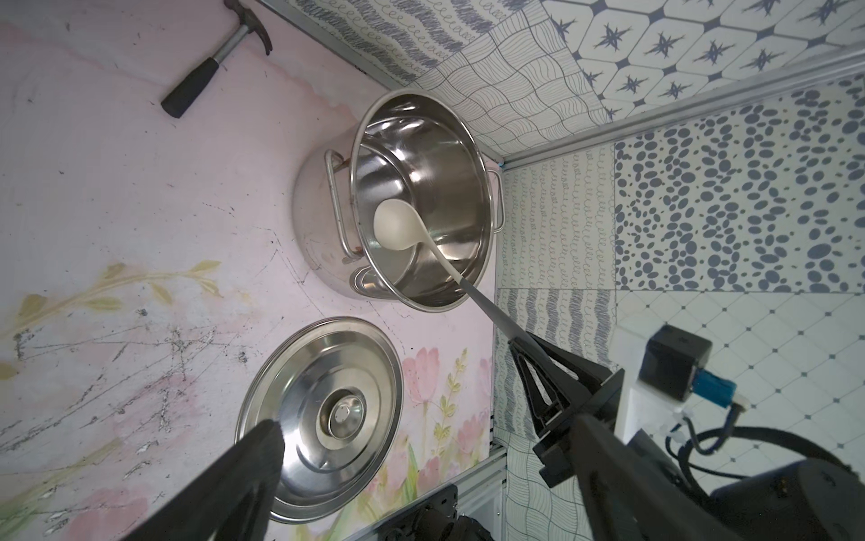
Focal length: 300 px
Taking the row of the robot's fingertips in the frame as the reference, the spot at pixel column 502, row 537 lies below it.
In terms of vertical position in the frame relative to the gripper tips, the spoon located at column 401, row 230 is further up.
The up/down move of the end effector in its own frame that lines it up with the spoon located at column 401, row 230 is 7 cm down.
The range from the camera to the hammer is 33 cm.
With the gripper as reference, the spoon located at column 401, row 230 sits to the left.
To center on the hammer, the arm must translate left.
